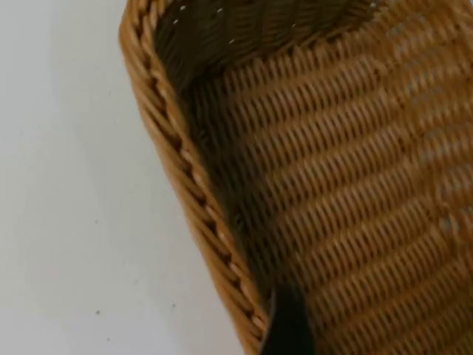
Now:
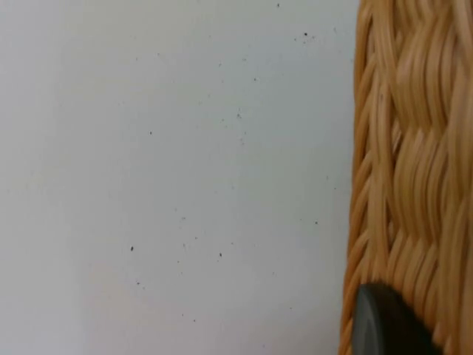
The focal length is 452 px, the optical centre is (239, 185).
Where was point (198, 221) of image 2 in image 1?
[153, 279]
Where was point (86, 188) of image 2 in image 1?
[59, 268]
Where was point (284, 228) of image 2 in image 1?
hidden
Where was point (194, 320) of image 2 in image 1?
out of view
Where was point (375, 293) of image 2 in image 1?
on the gripper
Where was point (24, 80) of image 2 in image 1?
[4, 199]
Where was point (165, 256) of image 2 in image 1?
[131, 311]
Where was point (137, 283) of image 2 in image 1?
[112, 337]
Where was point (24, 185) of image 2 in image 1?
[12, 274]
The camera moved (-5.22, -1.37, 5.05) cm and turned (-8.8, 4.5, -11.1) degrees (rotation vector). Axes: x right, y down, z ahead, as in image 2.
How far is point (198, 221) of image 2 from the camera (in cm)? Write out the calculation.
Match in image 1: (153, 279)
Lens distortion: small
With the camera's turn undone = (153, 279) rotated by (8.8, -4.5, 11.1) degrees = (108, 188)
Parallax in x = 108 − 198 = -90 px
Pixels from centre = 108 − 239 = -131 px
Depth = (focal length × move right − pixels from centre × move ahead) ÷ parallax = (452 × (-5.22) − (-131) × 5.05) ÷ (-90) = (-2359.44 − (-661.55)) ÷ (-90) = -1697.89 ÷ (-90) = 18.9 cm
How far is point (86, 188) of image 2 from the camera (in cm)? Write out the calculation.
Match in image 1: (59, 268)
Lens distortion: small
With the camera's turn undone = (59, 268) rotated by (8.8, -4.5, 11.1) degrees = (12, 159)
Parallax in x = 12 − 86 = -74 px
Pixels from centre = 12 − 239 = -227 px
Depth = (focal length × move right − pixels from centre × move ahead) ÷ parallax = (452 × (-5.22) − (-227) × 5.05) ÷ (-74) = (-2359.44 − (-1146.35)) ÷ (-74) = -1213.09 ÷ (-74) = 16.4 cm
